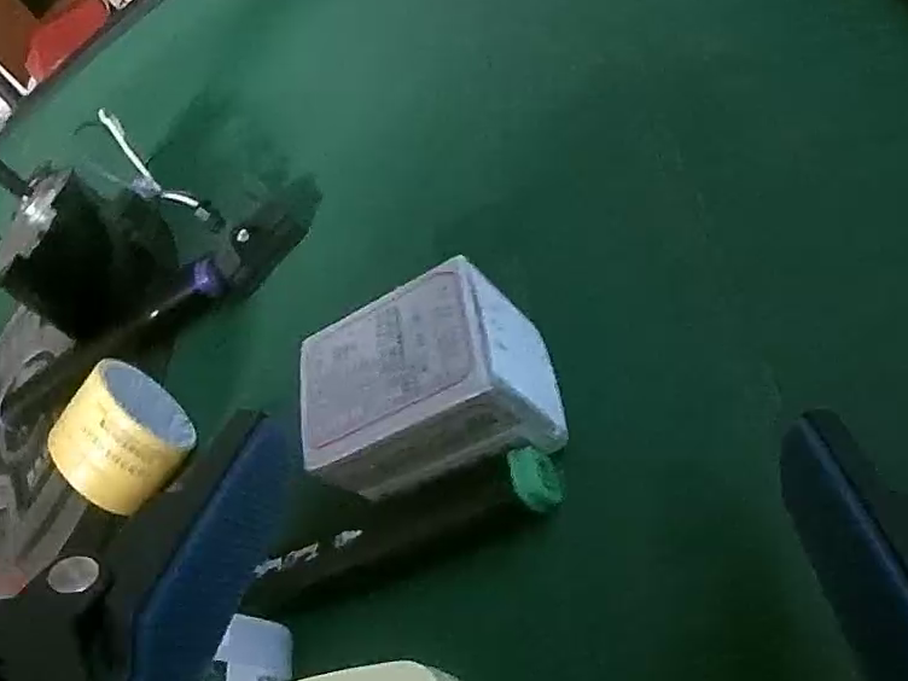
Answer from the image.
Can I get the width of the white box seen at (431, 380)?
A: 5.5 cm B: 2.9 cm
A
Which of these is closer to the viewer: the white box seen at (431, 380) or the yellow roll seen at (122, 435)?
A: the yellow roll B: the white box
B
What's the length of the vector from the yellow roll seen at (122, 435) to the white box seen at (431, 380)?
A: 5.4 cm B: 1.2 cm C: 11.3 cm D: 2.6 cm
C
